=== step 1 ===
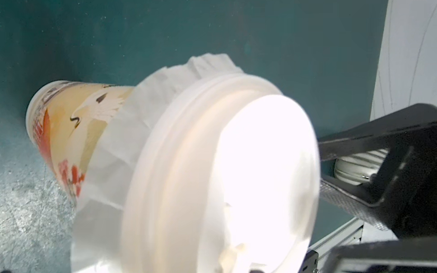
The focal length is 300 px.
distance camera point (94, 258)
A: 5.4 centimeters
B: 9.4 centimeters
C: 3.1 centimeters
B
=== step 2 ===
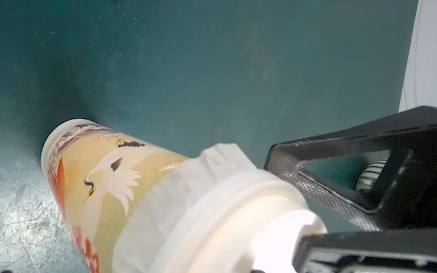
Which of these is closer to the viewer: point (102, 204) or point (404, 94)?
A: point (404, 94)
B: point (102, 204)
B
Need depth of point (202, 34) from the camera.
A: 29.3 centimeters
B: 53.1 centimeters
A
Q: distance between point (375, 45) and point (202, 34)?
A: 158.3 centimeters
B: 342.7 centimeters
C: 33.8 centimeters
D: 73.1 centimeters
C
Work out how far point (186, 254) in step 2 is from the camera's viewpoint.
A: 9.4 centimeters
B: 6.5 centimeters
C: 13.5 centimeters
A
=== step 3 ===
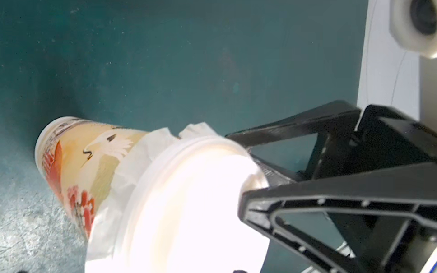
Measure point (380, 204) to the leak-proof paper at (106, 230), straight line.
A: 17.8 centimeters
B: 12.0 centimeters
B
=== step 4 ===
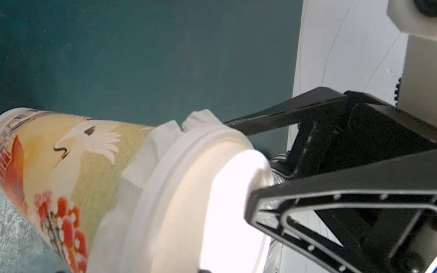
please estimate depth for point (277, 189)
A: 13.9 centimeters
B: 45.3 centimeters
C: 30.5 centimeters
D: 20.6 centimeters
A
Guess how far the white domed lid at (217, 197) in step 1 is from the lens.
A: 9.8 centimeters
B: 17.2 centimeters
A
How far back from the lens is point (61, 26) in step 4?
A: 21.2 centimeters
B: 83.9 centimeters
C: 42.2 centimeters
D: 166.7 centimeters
A
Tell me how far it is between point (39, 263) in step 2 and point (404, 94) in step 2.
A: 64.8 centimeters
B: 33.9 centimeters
A
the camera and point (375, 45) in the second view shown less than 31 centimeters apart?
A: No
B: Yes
A
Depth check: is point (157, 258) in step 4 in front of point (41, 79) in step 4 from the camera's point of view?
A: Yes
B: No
A
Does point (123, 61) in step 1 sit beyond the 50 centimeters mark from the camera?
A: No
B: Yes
A
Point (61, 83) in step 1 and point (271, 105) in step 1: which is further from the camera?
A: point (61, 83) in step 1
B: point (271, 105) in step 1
A
